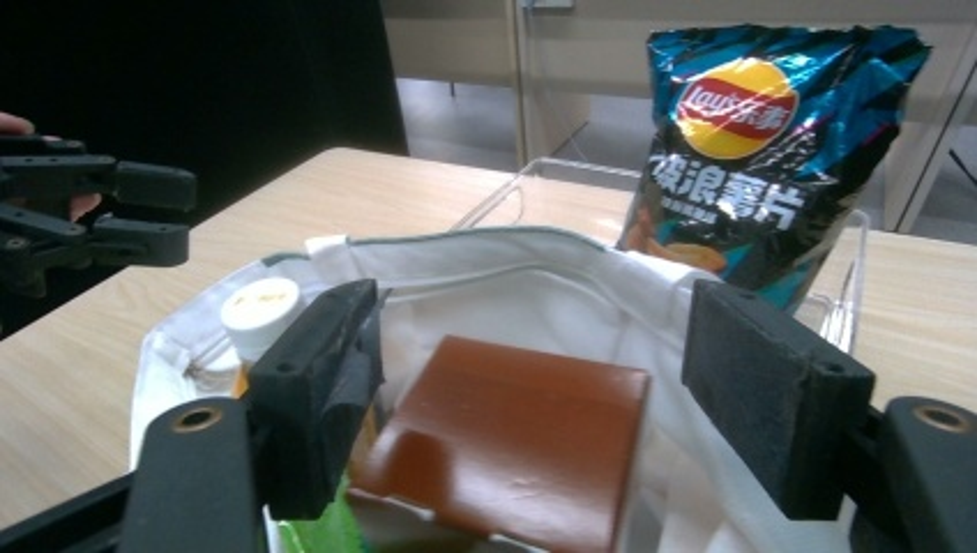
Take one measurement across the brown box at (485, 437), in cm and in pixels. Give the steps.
True size ≈ 4.8 cm
Opposite edges: (392, 419), (629, 467)
Size in pixels = √((629 − 392)² + (467 − 419)²) = 242 px
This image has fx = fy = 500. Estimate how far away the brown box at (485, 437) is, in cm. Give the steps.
Depth = focal length × true size ÷ size in pixels = 500 × 4.8 ÷ 242 = 9.9 cm
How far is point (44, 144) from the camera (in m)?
0.280
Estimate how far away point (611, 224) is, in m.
0.496
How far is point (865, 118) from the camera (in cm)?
25.1
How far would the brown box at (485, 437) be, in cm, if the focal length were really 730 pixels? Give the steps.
Depth = focal length × true size ÷ size in pixels = 730 × 4.8 ÷ 242 = 14.5 cm
